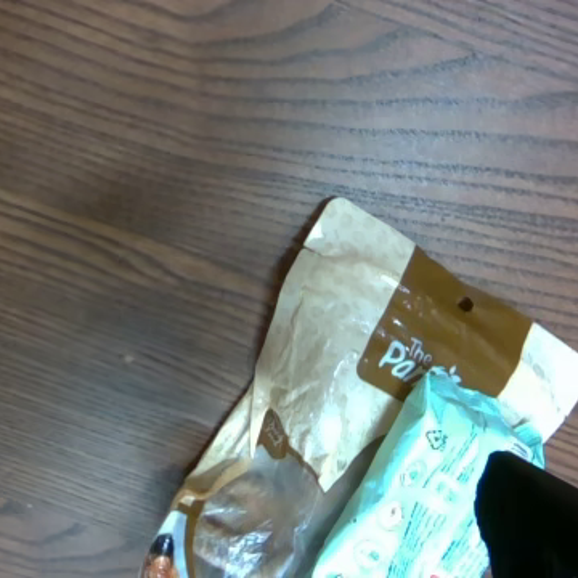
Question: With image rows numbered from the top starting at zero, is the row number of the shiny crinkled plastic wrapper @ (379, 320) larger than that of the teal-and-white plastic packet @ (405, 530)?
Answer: No.

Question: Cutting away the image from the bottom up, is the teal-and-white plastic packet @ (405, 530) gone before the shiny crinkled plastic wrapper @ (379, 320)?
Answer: Yes.

